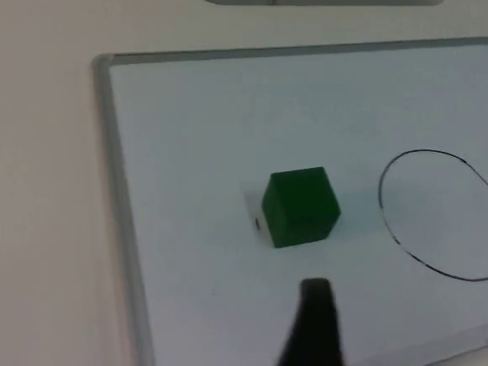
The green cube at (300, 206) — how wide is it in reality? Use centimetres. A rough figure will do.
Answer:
7 centimetres
